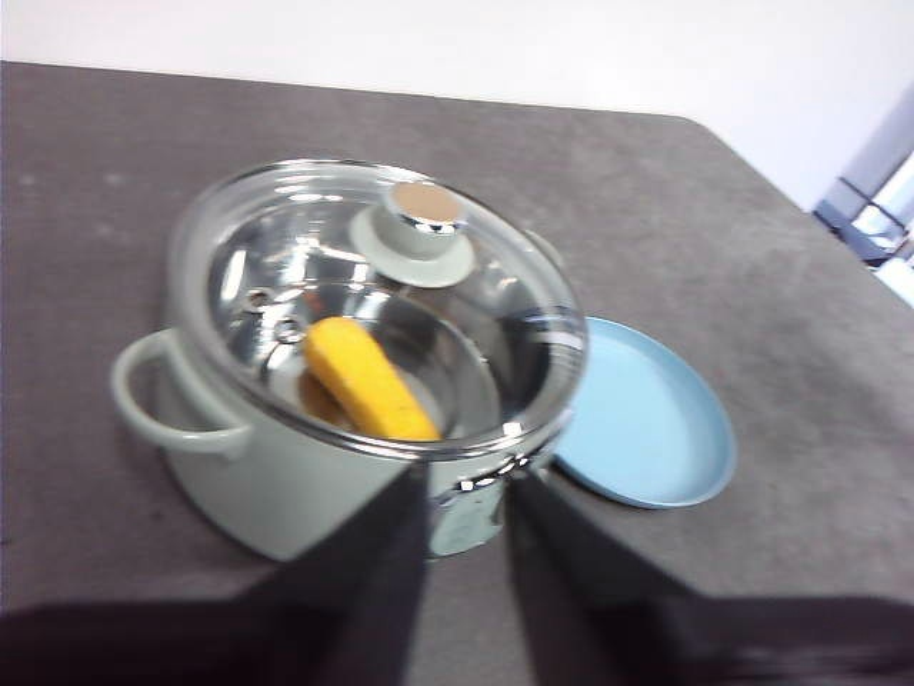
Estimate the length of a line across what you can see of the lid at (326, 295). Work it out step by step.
Physical span ≈ 23.5 cm
Edge pixels: (172, 257), (581, 359)
Apparent span = √((581 − 172)² + (359 − 257)²) = 422 px
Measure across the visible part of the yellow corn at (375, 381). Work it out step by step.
Physical span ≈ 3.9 cm
Edge pixels: (343, 407), (393, 367)
Apparent span = √((393 − 343)² + (407 − 367)²) = 64 px
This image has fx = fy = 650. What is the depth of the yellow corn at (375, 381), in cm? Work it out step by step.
Depth = focal length × physical span / apparent span = 650 × 3.9 / 64 = 39.6 cm
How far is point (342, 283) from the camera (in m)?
0.435
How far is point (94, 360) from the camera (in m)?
0.438
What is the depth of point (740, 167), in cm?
108.4
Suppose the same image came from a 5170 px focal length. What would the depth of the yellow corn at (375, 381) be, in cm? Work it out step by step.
Depth = focal length × physical span / apparent span = 5170 × 3.9 / 64 = 315.0 cm
